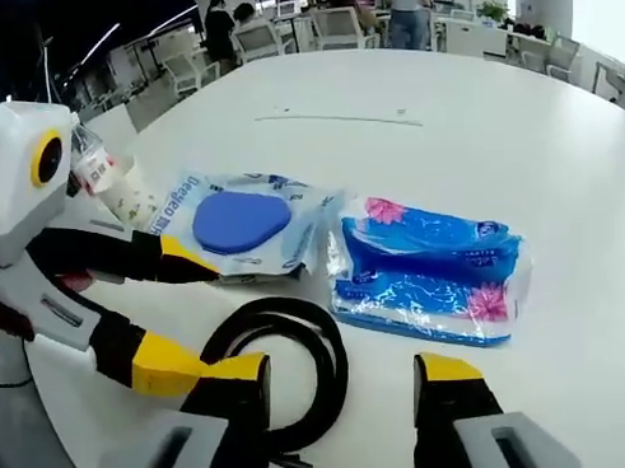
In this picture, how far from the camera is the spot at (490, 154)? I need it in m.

0.269 m

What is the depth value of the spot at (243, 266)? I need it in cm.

21.1 cm

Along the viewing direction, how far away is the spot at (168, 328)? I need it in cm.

19.9 cm

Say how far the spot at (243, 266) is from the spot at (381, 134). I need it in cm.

24.9 cm

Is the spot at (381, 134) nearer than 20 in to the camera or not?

yes

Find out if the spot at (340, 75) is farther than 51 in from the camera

no

